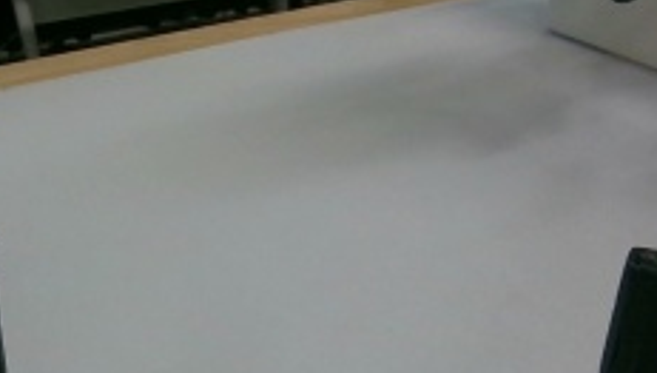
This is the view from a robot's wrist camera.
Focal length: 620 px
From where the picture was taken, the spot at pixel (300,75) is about 0.420 metres away.
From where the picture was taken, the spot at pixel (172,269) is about 0.247 metres away.
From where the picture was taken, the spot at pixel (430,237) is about 0.276 metres away.
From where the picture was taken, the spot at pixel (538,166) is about 0.333 metres away.
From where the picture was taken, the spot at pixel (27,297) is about 0.227 metres away.
